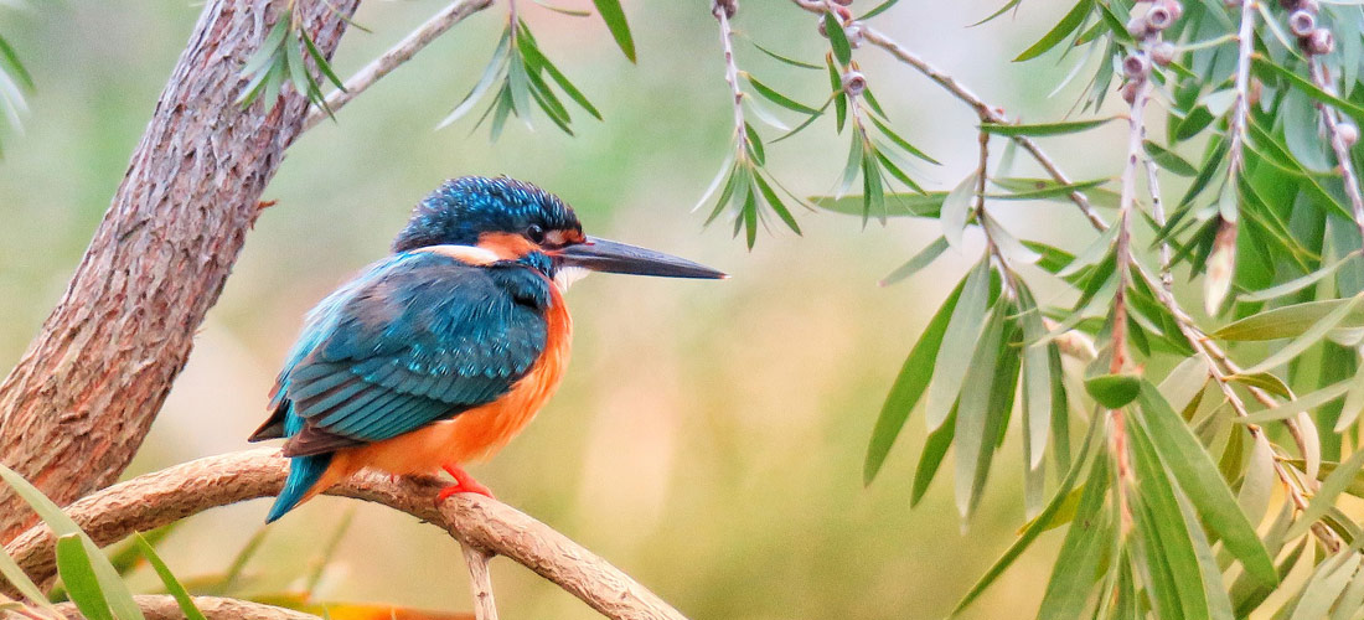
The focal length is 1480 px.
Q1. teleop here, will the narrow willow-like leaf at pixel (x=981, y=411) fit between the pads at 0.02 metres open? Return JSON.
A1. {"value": true}

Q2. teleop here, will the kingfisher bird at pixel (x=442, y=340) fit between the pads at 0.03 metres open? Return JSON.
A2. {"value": false}

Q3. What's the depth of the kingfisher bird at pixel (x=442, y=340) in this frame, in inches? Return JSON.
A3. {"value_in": 15.9}

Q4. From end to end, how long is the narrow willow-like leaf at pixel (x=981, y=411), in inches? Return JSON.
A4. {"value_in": 1.9}

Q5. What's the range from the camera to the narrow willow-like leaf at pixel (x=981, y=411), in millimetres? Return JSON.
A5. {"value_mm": 320}

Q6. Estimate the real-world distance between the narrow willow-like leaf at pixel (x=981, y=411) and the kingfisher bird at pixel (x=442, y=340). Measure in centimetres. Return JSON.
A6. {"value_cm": 15.5}

